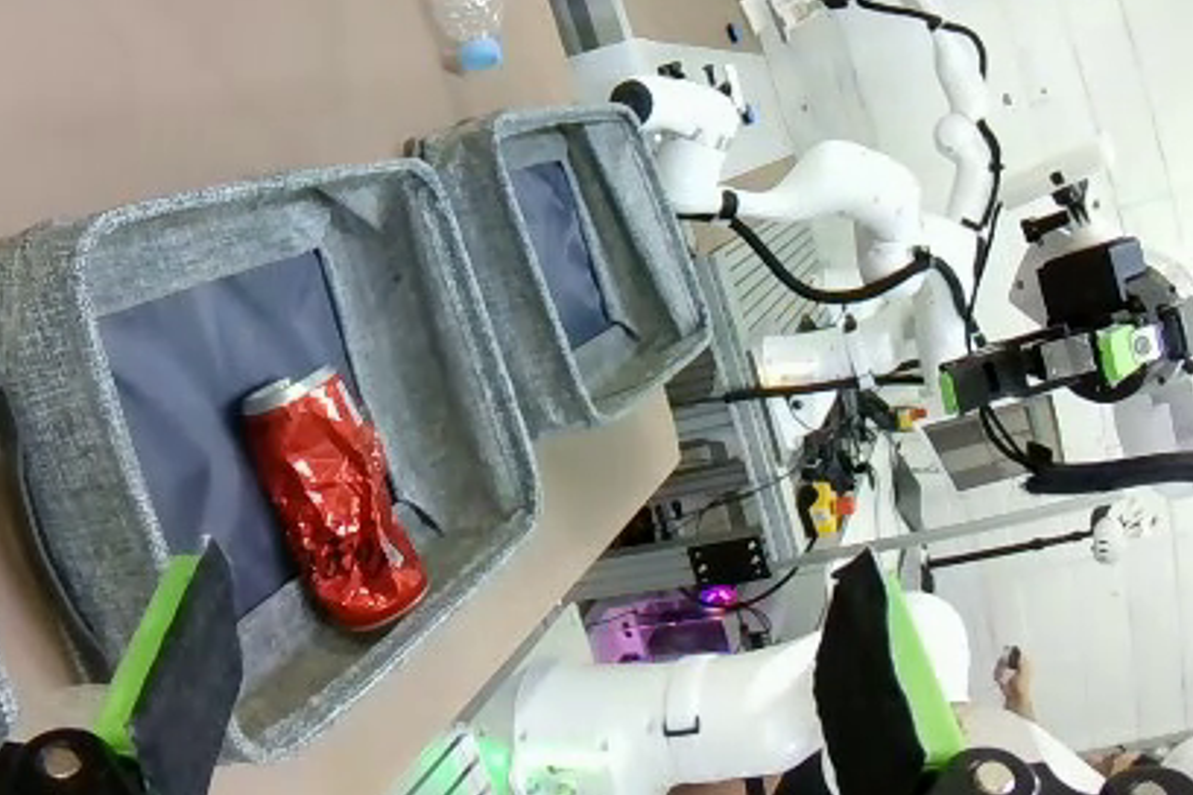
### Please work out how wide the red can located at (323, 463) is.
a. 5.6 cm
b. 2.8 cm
a. 5.6 cm

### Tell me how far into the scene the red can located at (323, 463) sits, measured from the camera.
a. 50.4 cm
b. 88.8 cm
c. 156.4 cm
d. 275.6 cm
a. 50.4 cm

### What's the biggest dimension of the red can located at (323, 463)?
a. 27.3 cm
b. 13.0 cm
b. 13.0 cm

